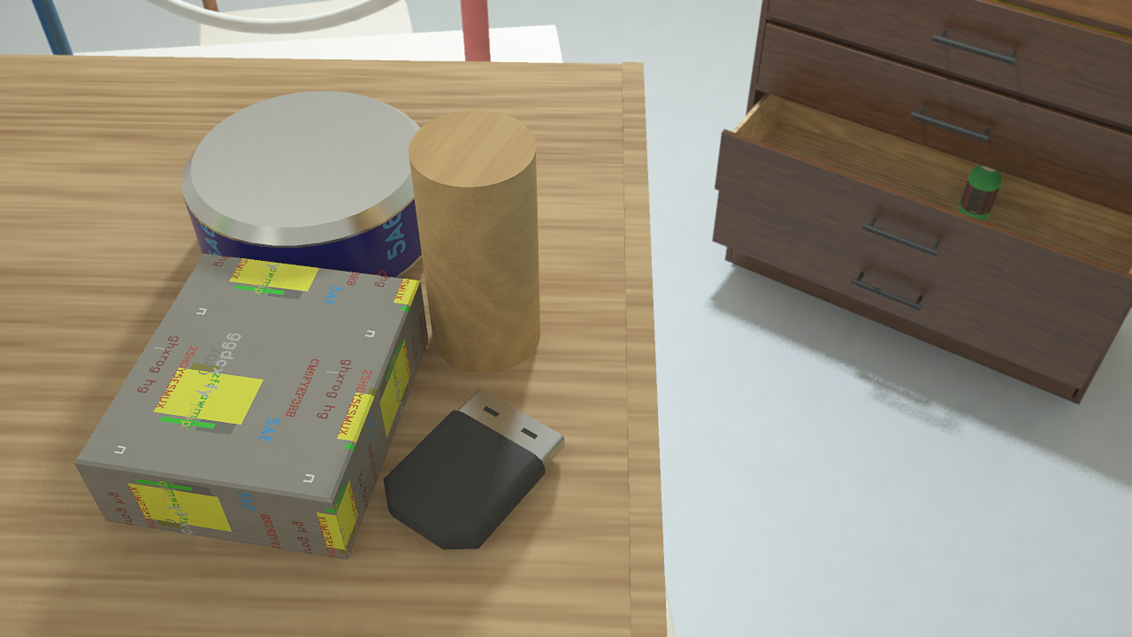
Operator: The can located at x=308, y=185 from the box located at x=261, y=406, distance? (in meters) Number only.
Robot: 0.090
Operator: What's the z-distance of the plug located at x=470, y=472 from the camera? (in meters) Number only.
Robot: 0.303
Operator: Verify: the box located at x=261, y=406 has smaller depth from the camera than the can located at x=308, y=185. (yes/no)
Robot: Yes.
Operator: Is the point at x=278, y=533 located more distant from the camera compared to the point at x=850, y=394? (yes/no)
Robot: No.
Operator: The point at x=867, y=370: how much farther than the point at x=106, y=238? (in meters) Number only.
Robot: 1.793
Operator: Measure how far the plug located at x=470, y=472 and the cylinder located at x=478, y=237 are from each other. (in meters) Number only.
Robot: 0.067
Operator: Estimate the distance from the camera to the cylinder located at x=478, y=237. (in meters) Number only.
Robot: 0.300
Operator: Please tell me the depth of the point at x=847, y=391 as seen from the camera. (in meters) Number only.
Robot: 2.140
